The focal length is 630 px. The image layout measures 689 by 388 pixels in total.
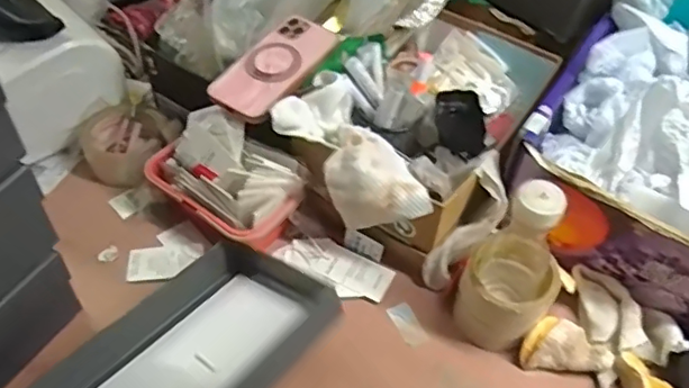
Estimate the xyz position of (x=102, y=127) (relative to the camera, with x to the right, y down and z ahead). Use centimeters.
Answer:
(-29.1, -7.8, 77.2)

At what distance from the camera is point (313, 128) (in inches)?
25.59

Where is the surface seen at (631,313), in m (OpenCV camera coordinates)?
(0.283, 0.118, 0.610)

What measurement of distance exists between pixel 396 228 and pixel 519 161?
0.458ft

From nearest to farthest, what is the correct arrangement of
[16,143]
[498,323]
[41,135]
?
[16,143] → [498,323] → [41,135]

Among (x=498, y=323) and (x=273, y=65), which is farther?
(x=273, y=65)

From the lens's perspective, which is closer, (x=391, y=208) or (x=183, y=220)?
(x=391, y=208)

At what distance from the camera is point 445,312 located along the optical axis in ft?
2.13

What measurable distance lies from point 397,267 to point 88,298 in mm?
325

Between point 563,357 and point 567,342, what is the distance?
1.5 centimetres

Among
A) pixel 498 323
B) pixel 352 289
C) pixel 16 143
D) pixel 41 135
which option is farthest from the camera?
pixel 41 135

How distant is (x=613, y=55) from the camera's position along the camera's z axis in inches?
25.63

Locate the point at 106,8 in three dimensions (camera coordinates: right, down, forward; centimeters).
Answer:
(-33.5, -25.8, 91.7)

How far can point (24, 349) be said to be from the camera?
0.57 meters

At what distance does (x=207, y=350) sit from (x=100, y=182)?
25.7 centimetres

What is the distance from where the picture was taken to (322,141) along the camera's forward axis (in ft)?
2.15

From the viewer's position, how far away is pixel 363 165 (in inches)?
24.10

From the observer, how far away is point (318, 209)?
713 millimetres

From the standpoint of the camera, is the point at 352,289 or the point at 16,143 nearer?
the point at 16,143

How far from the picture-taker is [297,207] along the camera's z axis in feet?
2.21

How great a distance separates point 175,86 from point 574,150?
467mm

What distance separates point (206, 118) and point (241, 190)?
0.385 feet

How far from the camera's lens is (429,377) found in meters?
0.61
